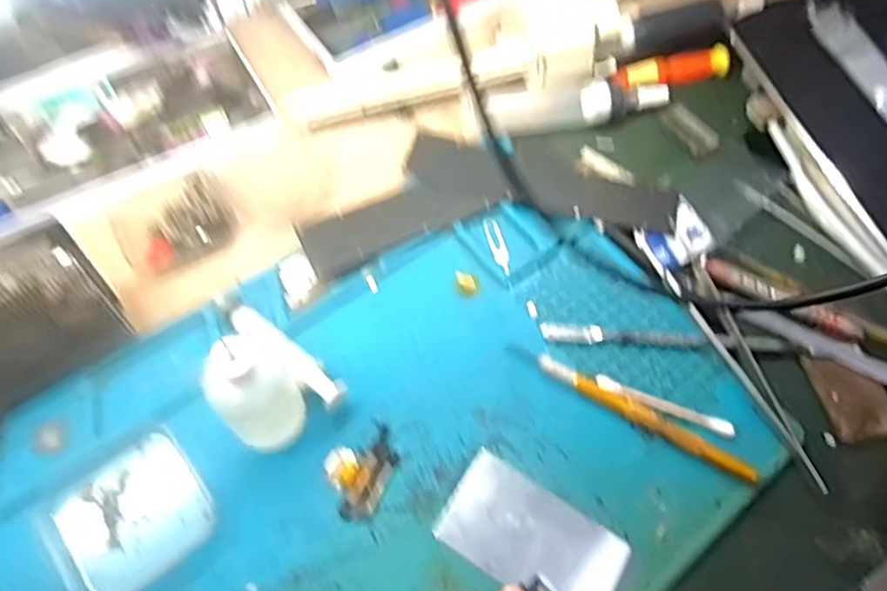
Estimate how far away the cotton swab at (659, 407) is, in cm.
34.1
